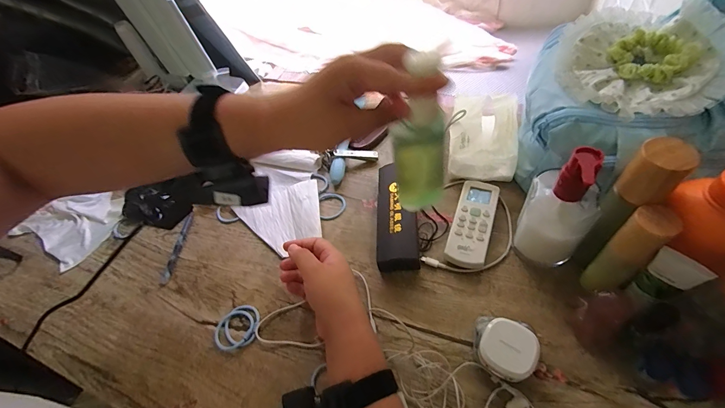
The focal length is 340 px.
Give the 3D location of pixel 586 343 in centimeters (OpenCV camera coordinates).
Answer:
(23.8, 14.8, 35.6)

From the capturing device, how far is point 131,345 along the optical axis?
425mm

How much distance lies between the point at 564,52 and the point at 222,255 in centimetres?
50.3

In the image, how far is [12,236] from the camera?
561 mm

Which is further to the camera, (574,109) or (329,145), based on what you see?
(574,109)

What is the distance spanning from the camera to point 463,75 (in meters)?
0.98

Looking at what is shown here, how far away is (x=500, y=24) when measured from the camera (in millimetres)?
1087

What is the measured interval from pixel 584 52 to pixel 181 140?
41.1cm

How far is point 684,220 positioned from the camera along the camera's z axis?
28.6cm

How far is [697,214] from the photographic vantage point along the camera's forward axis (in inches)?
11.08

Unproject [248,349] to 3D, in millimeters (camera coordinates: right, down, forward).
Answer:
(-136, 173, 399)

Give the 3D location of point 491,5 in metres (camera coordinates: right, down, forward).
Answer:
(0.420, -0.644, 1.092)

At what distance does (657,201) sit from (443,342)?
24.4 centimetres

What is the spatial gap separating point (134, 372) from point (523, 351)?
43.9cm

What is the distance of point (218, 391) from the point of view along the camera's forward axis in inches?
14.89

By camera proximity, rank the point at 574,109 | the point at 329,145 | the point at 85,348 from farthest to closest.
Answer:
the point at 85,348 → the point at 574,109 → the point at 329,145

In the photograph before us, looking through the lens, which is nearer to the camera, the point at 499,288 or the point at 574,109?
the point at 574,109

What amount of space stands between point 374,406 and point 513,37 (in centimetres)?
116.2

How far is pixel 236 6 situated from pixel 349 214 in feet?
3.97

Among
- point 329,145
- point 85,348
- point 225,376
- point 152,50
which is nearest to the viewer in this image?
point 329,145

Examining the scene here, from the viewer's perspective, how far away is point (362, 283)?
0.43 metres

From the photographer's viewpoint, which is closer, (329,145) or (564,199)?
(329,145)

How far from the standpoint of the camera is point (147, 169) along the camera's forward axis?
0.32m
